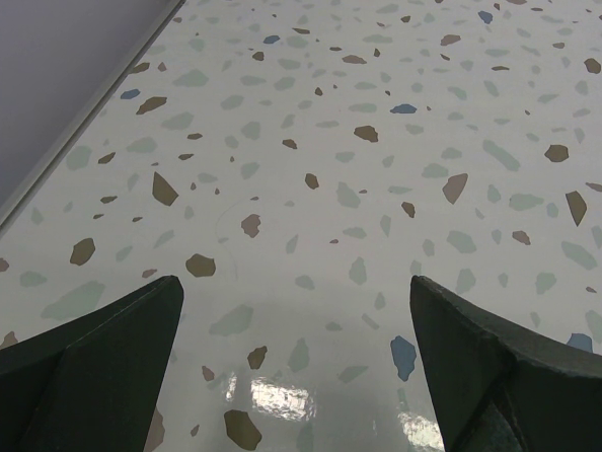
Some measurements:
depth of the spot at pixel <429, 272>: 22.0 cm
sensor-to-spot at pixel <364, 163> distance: 26.7 cm
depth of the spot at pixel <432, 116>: 28.8 cm
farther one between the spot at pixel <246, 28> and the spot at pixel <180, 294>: the spot at pixel <246, 28>
